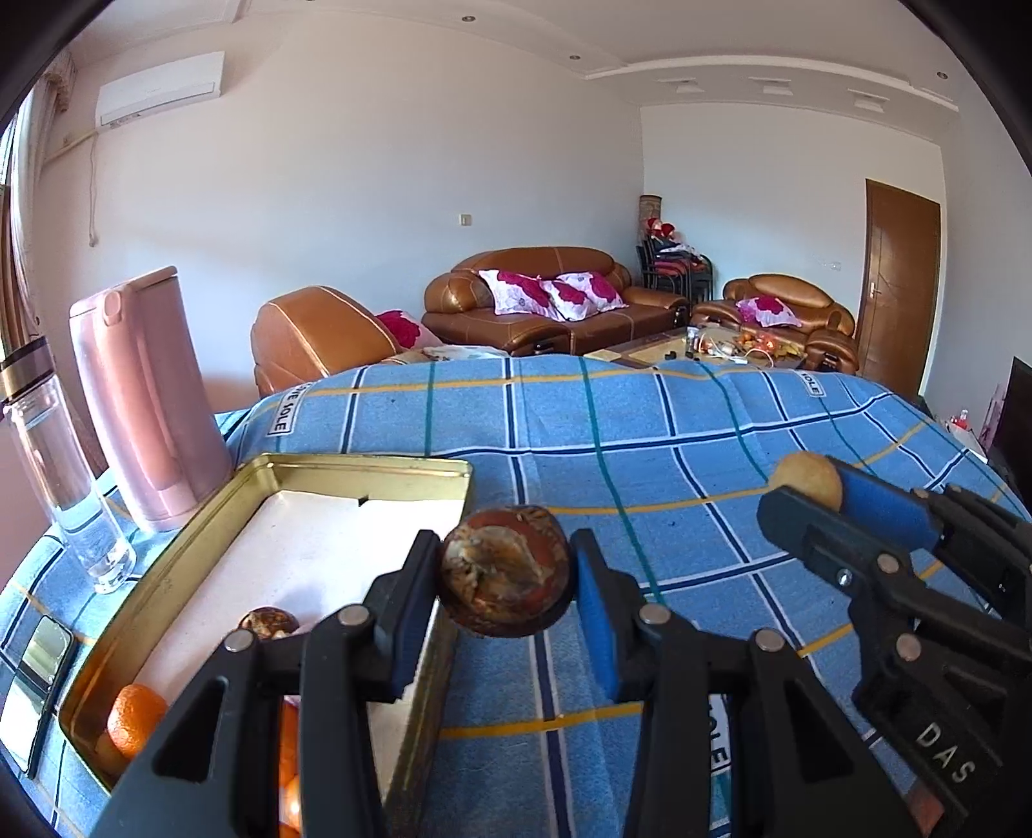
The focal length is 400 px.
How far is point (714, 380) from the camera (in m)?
0.392
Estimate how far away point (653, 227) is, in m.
3.458
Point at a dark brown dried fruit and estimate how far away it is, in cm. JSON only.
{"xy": [507, 571], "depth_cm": 10.0}
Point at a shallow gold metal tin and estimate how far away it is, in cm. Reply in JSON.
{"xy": [227, 522], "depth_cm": 24.8}
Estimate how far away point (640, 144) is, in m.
3.409
